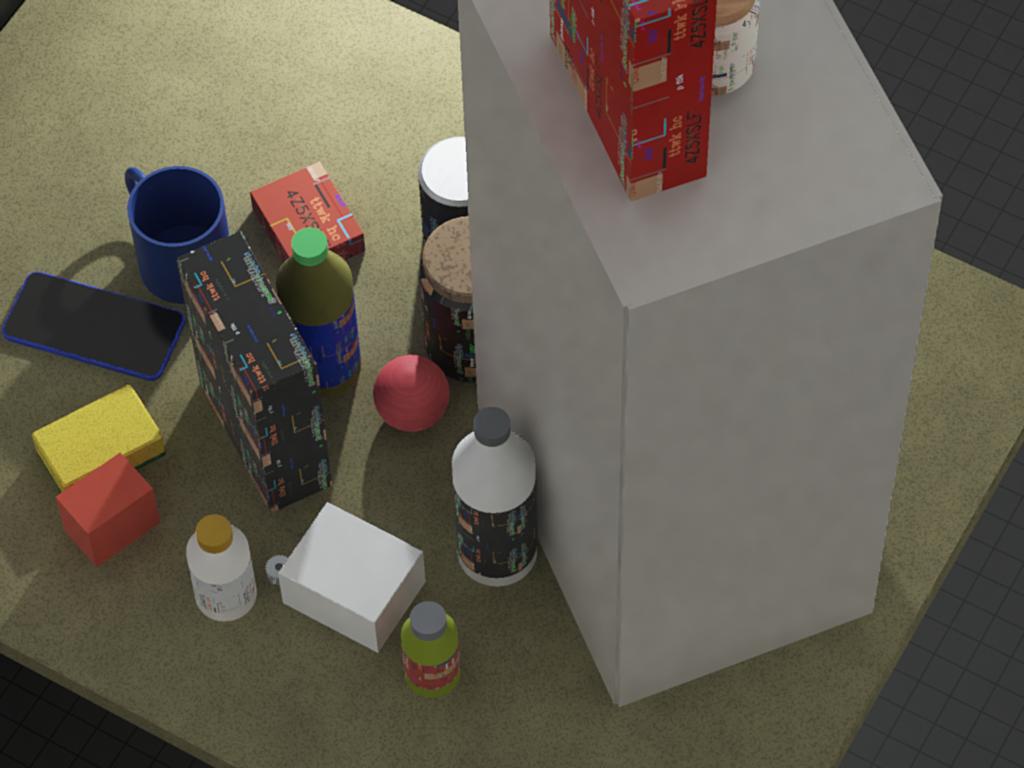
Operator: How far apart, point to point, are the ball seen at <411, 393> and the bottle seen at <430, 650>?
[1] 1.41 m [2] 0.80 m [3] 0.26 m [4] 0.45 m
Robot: 3
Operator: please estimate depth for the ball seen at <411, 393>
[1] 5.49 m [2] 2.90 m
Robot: 2
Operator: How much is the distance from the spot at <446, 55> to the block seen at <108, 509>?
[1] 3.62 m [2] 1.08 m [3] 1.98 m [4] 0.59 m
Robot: 4
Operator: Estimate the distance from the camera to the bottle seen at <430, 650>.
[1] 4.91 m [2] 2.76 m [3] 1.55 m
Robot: 2
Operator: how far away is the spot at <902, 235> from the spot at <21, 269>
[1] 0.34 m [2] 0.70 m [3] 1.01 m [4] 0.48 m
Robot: 3
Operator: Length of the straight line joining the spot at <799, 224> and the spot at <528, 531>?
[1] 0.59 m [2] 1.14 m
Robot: 1
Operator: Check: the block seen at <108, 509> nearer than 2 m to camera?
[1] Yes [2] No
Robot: 2
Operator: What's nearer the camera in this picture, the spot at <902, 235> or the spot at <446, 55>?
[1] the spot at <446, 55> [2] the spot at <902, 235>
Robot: 2
